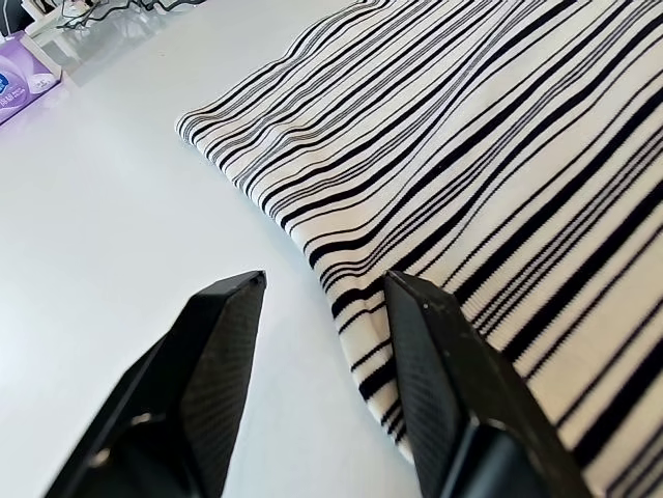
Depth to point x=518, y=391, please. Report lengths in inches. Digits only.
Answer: 2.2
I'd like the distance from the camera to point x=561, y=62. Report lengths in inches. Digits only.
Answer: 5.3
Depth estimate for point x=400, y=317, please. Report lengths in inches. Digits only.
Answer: 3.1
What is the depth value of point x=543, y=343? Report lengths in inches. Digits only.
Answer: 3.3
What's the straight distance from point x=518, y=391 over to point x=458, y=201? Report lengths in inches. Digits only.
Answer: 2.9
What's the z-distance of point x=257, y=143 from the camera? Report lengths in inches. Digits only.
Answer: 6.8
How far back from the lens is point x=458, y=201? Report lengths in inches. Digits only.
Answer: 4.5
